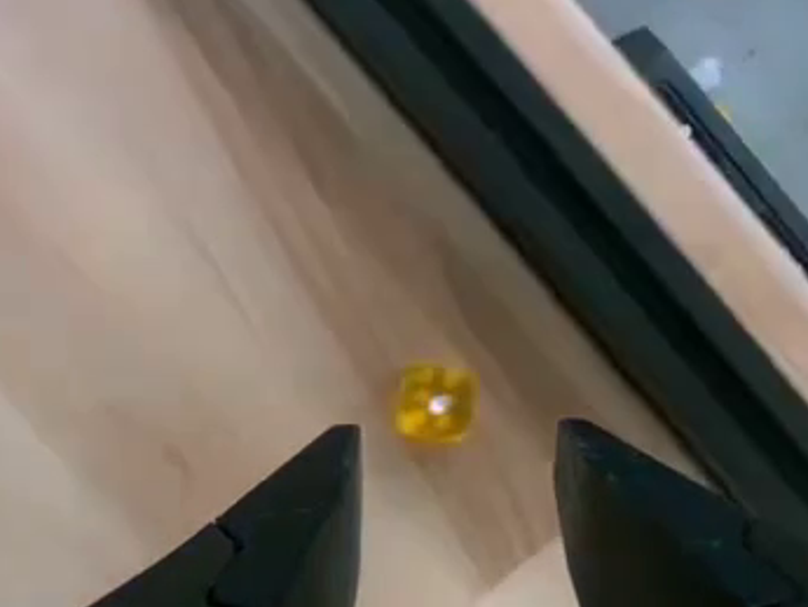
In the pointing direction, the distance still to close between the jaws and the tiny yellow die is 4 cm.
